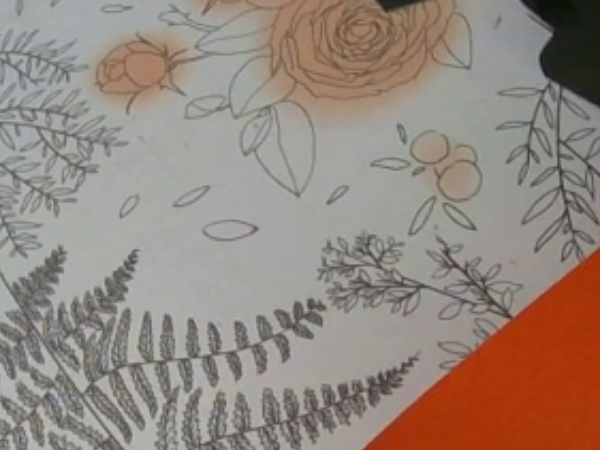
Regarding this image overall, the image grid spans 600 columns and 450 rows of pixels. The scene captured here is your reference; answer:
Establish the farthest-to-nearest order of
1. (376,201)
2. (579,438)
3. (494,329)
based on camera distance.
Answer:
1. (376,201)
2. (494,329)
3. (579,438)

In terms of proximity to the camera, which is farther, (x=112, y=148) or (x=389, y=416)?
(x=112, y=148)

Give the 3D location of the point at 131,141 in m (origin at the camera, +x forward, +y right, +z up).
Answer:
(0.205, -0.040, 0.019)

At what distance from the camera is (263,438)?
0.160 metres

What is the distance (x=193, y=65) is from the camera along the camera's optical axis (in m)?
0.211

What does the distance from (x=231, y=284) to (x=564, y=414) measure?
74 mm

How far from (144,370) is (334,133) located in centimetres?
6.6

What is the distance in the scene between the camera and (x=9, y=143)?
21.5 cm

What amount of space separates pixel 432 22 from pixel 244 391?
9.4 centimetres

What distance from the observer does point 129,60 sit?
0.217m

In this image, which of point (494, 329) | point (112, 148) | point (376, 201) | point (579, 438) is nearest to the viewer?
point (579, 438)

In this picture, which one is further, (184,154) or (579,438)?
(184,154)

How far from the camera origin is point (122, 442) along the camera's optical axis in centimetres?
16.8

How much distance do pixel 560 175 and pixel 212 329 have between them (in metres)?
0.077

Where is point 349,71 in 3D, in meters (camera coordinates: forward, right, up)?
(0.198, 0.011, 0.034)

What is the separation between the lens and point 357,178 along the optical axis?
0.601ft

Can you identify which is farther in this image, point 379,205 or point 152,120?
point 152,120

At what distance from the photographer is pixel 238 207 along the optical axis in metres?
0.188

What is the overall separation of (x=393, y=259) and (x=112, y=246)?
2.55 inches

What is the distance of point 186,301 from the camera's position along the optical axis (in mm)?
180

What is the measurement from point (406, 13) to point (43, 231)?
0.098m

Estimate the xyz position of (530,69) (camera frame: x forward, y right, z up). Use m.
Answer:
(0.185, 0.049, 0.033)

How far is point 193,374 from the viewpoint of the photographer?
0.171m
